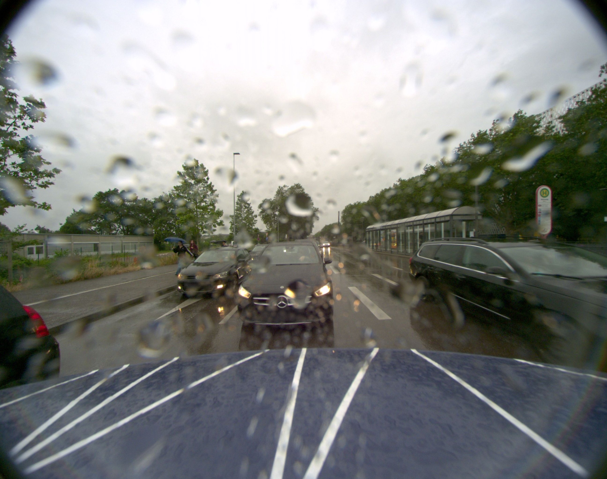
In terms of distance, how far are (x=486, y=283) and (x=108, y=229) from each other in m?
77.7

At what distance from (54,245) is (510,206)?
7026 centimetres

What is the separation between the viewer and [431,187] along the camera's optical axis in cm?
3486

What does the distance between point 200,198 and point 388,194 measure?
51.8 meters

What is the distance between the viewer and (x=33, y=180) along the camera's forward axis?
305 inches

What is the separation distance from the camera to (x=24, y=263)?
15991 mm

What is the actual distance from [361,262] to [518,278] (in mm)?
10994

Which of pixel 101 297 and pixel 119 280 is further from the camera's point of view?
pixel 119 280

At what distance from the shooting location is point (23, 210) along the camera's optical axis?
688cm

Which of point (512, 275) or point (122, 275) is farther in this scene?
point (122, 275)

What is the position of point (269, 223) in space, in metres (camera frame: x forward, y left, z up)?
(60.45, 10.07, 5.35)

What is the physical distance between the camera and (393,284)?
25.2ft

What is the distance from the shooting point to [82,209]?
58.0 meters

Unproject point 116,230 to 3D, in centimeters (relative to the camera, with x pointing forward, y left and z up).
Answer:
(6692, 5913, 360)

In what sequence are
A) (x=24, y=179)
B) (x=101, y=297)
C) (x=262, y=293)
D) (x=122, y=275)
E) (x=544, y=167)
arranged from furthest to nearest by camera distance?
(x=544, y=167), (x=122, y=275), (x=24, y=179), (x=101, y=297), (x=262, y=293)

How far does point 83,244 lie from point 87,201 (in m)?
23.4

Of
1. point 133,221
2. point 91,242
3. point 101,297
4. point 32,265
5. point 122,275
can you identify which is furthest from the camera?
point 133,221

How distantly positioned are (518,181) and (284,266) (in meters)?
41.5

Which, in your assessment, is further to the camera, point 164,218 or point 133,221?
point 133,221

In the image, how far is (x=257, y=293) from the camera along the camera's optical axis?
138 inches

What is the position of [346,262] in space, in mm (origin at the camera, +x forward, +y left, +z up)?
(15478, -3049, -1462)

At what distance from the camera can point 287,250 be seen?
522cm

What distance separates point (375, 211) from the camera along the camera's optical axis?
222ft
